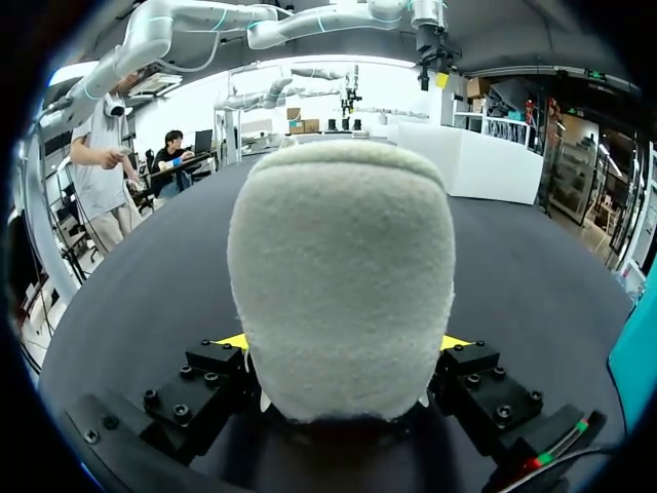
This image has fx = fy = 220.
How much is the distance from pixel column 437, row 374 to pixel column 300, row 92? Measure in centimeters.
Around 254.2cm, point to point.
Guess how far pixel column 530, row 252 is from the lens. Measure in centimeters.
Looks like 22.4cm.
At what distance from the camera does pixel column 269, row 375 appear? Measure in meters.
0.057m from the camera.
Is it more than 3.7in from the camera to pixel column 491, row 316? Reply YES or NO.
YES.
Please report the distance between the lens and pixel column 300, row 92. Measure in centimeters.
Around 182.3cm.
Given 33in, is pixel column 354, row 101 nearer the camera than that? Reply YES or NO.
NO.
